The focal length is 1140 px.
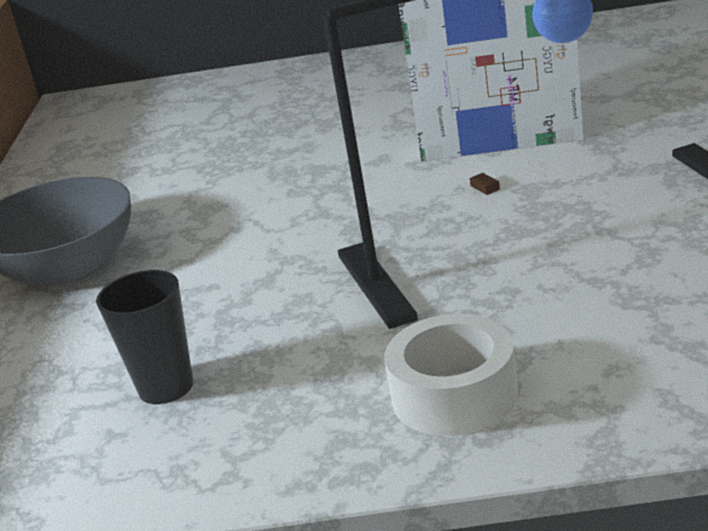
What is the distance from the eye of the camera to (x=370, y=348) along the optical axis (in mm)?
1062

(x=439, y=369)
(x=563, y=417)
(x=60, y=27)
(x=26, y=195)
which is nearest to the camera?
(x=563, y=417)

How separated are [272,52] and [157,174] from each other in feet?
1.294

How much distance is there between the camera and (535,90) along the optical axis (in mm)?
1343

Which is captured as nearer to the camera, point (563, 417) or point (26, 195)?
point (563, 417)

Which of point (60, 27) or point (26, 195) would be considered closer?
point (26, 195)

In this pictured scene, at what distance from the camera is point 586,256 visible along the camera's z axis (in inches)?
44.93

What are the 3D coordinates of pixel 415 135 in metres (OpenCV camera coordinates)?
(0.079, -0.167, 1.464)

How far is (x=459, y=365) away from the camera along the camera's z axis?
100.9cm

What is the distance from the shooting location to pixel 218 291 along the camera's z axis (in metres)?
1.198

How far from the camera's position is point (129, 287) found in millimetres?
1040

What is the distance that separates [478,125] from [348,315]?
1.198 ft

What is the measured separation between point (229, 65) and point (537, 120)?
0.619m

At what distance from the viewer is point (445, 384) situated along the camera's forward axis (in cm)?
91.5

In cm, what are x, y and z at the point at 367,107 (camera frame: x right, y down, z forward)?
(1.8, -21.6, 156.8)

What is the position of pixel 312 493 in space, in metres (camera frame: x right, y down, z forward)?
(-0.033, 0.179, 0.900)

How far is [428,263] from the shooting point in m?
1.178

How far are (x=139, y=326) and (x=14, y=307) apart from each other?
31.0 cm

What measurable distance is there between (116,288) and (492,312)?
1.142 feet

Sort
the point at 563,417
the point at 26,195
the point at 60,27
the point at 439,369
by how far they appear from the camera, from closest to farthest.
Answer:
the point at 563,417, the point at 439,369, the point at 26,195, the point at 60,27

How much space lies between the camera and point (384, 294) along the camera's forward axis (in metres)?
1.117

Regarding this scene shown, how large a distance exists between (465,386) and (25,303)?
0.554 metres
